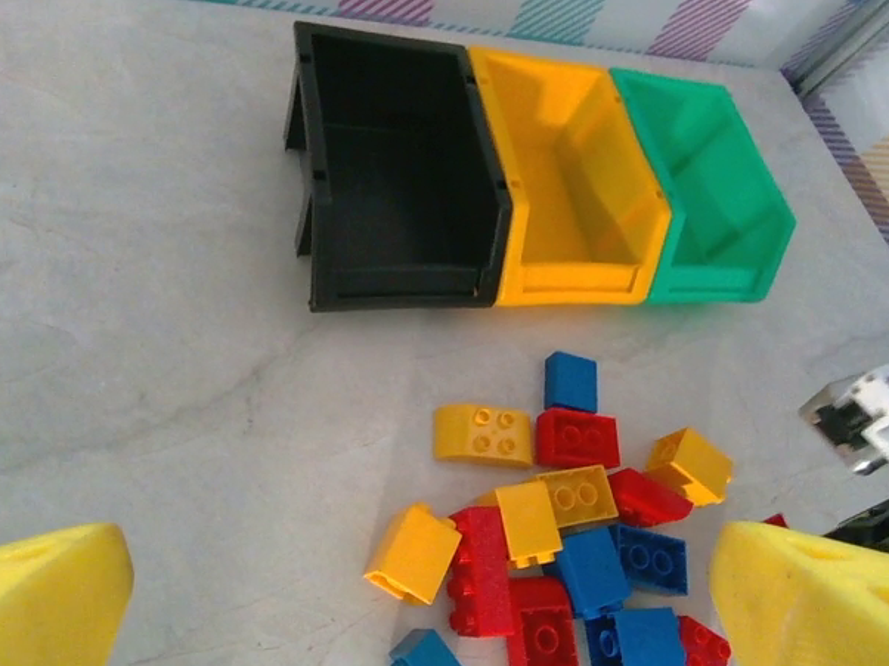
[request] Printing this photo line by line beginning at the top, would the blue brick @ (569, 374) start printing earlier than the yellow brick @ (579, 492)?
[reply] yes
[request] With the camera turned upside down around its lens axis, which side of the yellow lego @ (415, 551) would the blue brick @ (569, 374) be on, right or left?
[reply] left
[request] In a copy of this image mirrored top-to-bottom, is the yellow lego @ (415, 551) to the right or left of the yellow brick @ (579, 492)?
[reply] left
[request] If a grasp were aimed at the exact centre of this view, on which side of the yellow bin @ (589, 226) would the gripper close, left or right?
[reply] left
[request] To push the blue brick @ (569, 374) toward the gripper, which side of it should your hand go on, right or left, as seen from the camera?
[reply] right
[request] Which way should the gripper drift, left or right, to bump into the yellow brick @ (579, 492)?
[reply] right
